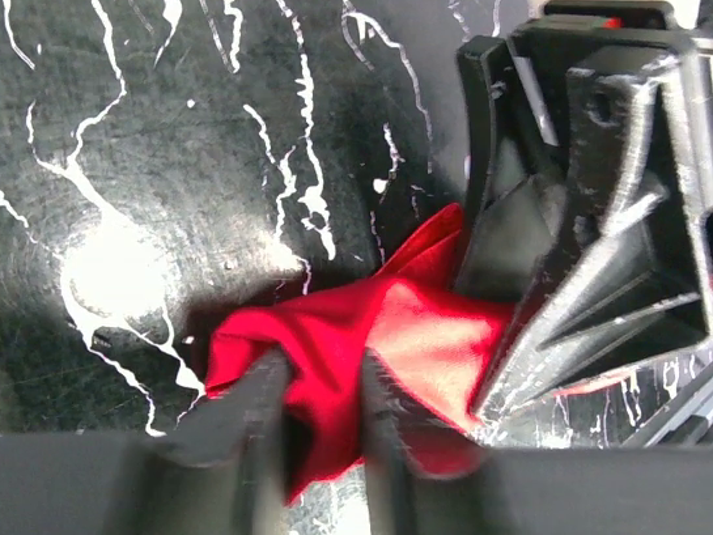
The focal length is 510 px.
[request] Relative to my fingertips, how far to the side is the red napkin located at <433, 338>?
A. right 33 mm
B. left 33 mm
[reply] A
